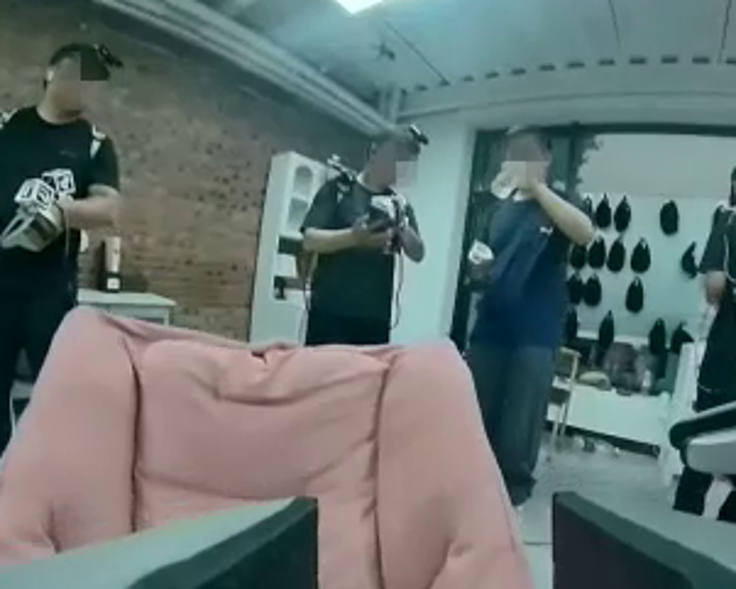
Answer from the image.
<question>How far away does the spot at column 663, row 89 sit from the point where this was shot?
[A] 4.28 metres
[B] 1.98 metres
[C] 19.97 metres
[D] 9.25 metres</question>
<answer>B</answer>
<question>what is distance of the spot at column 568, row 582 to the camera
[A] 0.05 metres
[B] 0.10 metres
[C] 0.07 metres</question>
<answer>C</answer>
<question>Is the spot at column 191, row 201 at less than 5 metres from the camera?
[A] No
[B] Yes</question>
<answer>B</answer>
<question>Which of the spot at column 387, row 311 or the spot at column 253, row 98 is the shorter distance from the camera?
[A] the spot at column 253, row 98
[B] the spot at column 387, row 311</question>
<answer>B</answer>
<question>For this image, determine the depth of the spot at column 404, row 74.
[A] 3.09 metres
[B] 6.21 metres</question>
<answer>A</answer>
